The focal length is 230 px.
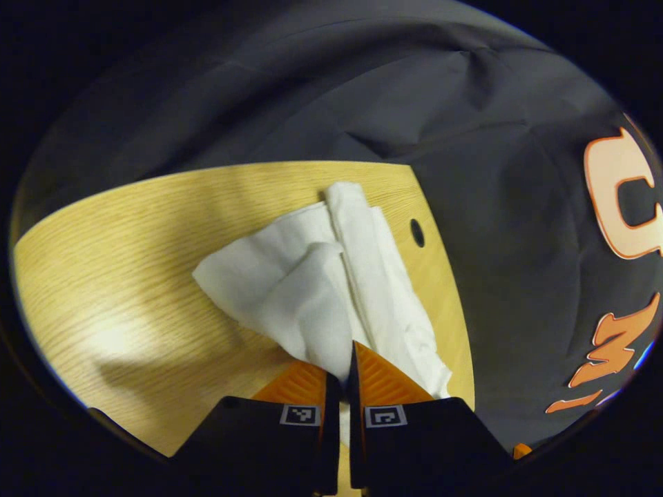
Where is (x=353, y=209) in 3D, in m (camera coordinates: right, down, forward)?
(0.019, -0.039, 0.187)

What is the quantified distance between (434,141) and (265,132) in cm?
35.8

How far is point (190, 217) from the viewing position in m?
0.113

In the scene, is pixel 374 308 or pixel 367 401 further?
pixel 374 308

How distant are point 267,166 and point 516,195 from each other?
1.518 ft

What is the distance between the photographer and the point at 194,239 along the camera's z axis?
11.0cm

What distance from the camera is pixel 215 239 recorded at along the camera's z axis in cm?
11.8

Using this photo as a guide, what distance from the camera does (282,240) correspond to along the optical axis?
14.1 centimetres

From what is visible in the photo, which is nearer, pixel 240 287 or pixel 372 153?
pixel 240 287

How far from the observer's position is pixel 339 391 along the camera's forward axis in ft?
0.256

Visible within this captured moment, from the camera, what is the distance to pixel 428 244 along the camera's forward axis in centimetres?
39.0

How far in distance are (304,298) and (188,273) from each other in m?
0.072

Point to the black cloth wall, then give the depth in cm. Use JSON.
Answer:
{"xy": [510, 262], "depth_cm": 37.2}

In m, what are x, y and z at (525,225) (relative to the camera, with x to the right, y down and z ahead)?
(0.406, -0.057, 0.323)

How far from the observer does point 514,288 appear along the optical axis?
1.234 feet

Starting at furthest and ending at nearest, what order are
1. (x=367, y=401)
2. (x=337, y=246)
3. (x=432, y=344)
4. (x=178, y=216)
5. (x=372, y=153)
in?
(x=372, y=153) → (x=432, y=344) → (x=337, y=246) → (x=178, y=216) → (x=367, y=401)

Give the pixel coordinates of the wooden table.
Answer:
(123,276)

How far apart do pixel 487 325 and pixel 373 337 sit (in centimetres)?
50.4

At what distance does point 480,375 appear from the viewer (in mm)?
508
